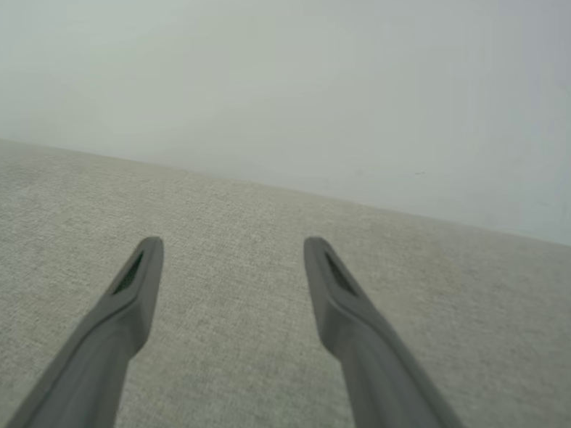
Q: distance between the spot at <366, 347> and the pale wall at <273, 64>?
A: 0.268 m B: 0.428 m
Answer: B
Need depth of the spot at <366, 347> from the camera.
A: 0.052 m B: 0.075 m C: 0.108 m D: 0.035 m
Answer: B
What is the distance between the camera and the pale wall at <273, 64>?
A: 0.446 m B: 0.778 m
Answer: A
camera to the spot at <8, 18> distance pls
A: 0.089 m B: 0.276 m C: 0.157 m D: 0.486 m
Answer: D
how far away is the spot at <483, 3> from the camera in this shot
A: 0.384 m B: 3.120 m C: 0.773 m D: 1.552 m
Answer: A
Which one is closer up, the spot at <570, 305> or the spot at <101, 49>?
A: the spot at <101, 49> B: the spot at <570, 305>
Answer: B
